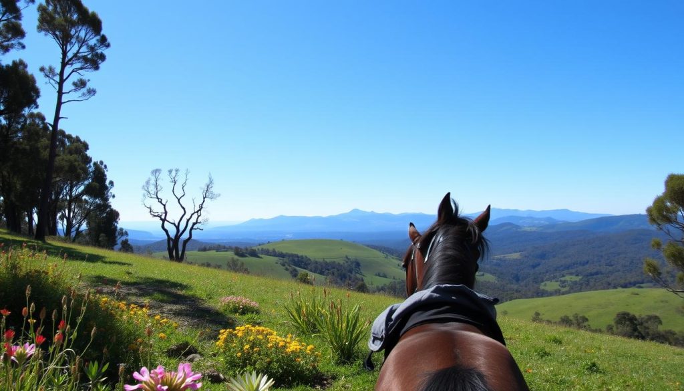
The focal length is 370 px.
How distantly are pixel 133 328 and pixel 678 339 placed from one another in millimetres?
43769

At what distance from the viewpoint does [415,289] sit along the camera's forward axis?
3.58 m

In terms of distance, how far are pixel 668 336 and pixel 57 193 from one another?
54.1 meters

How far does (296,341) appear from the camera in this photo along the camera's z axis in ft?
19.4

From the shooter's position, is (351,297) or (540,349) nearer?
(540,349)

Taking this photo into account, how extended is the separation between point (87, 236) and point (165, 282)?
41.9 m

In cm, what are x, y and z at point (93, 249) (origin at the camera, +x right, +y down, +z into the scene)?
(-1418, 308, 2133)

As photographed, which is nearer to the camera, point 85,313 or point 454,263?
point 454,263

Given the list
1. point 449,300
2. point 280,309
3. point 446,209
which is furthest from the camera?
point 280,309

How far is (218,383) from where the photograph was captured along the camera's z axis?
4.68 m

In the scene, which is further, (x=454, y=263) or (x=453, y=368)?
(x=454, y=263)

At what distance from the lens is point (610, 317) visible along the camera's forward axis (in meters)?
67.5

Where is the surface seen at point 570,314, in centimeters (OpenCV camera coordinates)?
(4529, 2354, 7406)

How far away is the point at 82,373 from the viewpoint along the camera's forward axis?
12.9 feet

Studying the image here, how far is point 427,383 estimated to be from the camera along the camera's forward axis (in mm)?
1751

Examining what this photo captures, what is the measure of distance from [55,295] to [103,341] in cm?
136

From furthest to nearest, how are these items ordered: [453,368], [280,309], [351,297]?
1. [351,297]
2. [280,309]
3. [453,368]

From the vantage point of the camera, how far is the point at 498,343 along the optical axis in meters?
2.17

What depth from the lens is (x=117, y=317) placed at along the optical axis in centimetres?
494

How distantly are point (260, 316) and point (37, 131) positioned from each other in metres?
23.0

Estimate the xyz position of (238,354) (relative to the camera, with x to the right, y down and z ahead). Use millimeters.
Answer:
(-1388, 2125, 5000)

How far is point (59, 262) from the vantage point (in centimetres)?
1002

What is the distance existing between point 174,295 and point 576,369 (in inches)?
377
